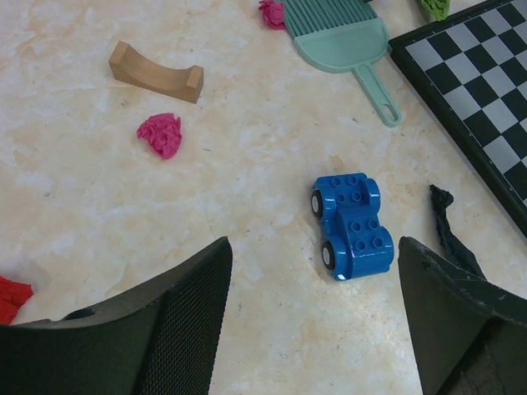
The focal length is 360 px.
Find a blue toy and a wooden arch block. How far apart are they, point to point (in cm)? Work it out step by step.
Blue toy: pixel (357, 246), depth ~ 29.8 cm
Wooden arch block: pixel (141, 72), depth ~ 32.5 cm
Gap across the image ~ 24.6 cm
Depth gap = 32.5 - 29.8 = 2.7 cm
Distance = sqrt(gap across the image**2 + depth gap**2) = sqrt(24.6**2 + 2.7**2) = 24.7 cm
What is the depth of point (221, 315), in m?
0.133
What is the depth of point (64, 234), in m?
0.278
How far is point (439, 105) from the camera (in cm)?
39.8
